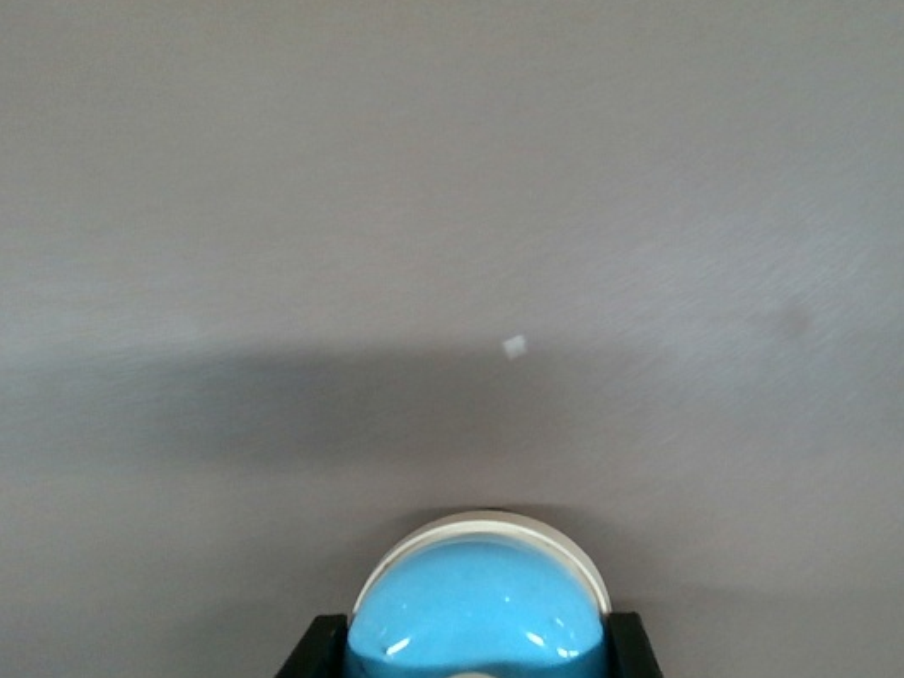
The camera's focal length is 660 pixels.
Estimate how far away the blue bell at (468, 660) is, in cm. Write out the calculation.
Actual size ≈ 5.3 cm
Edges: (346, 660), (606, 660)
Apparent size = 606 - 346 = 260 px
Depth = focal length * actual size / apparent size = 660 * 5.3 / 260 = 13.5 cm
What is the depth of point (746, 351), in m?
0.17
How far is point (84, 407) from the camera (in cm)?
17.6
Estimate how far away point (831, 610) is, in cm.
17.1
